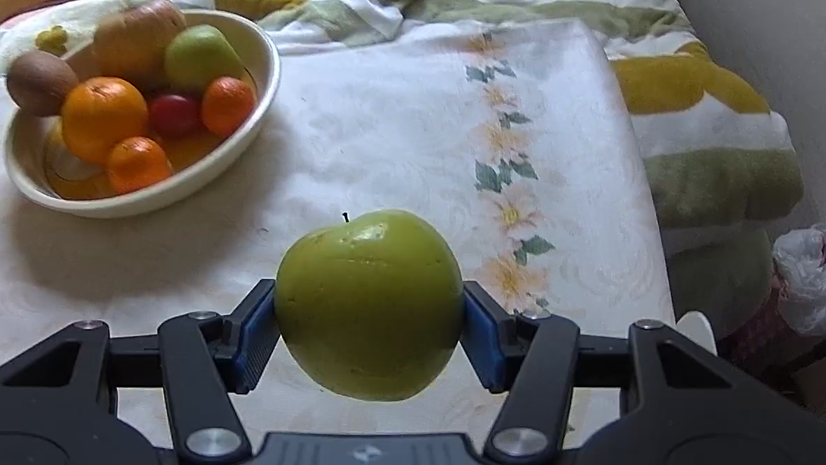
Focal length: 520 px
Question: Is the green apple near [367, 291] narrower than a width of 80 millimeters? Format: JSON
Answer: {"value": true}

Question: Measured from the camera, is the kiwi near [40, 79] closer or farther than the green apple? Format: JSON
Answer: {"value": "farther"}

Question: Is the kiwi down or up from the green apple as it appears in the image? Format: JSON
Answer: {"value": "up"}

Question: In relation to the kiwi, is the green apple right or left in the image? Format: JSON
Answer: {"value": "right"}

